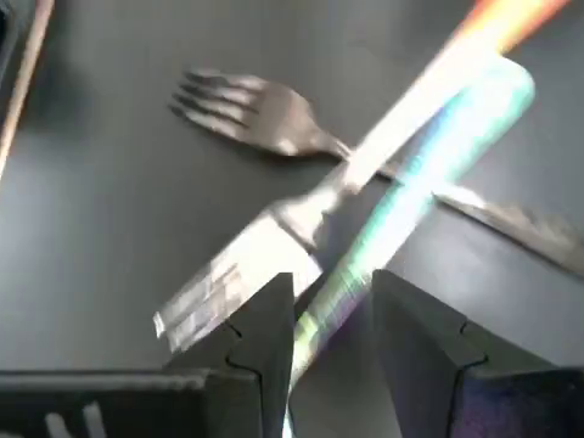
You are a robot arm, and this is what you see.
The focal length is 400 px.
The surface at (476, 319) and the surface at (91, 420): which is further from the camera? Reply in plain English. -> My answer is the surface at (476, 319).
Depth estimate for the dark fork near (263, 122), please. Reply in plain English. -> Roughly 0.15 m.
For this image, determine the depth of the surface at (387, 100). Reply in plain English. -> About 0.15 m from the camera.
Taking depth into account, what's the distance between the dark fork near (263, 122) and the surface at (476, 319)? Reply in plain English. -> They're about 0.11 m apart.
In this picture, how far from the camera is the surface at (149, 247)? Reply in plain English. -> That's 0.15 m.
